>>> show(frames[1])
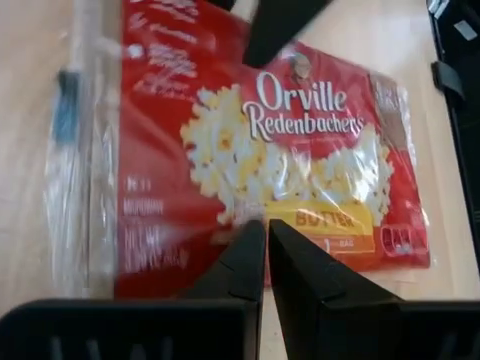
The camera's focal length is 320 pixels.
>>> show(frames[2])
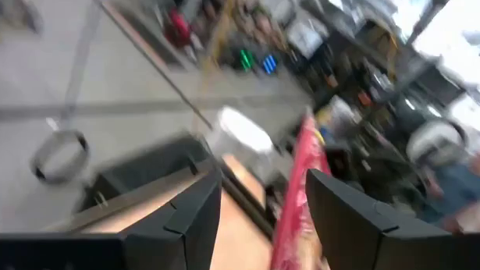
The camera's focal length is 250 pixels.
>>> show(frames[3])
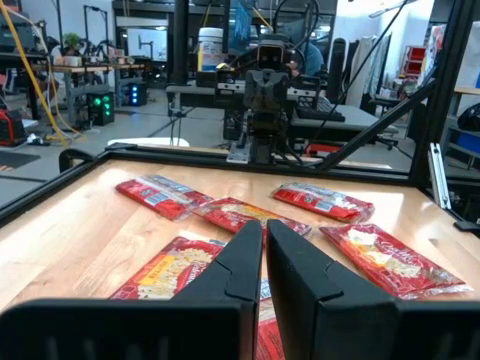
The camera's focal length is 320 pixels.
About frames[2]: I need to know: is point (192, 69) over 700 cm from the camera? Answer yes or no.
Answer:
no
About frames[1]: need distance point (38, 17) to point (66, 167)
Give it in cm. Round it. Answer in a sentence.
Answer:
The distance is about 5 cm.
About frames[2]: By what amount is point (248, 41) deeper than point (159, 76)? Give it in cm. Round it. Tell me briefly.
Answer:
About 151 cm.
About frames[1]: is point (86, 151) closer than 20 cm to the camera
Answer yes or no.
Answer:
yes
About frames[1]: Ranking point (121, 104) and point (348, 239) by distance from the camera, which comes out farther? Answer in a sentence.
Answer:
The farther one is point (348, 239).
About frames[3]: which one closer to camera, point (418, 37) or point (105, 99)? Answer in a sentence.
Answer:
I'd say point (105, 99).
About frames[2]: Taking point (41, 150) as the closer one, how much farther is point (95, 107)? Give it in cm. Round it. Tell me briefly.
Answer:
Approximately 50 cm.
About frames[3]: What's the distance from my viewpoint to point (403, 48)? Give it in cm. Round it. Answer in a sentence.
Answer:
It's about 565 cm away.
